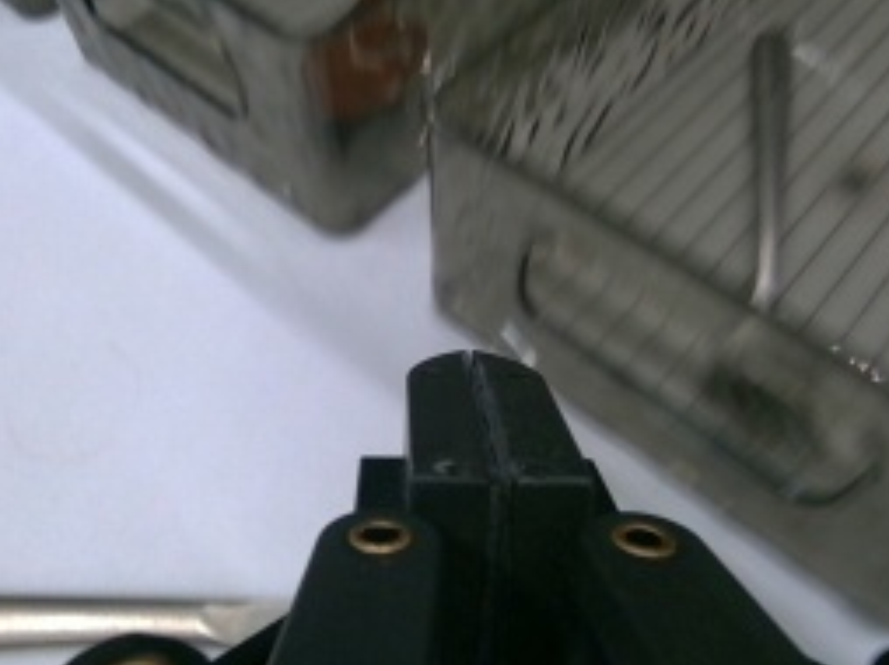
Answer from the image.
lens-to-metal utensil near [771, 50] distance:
280 mm
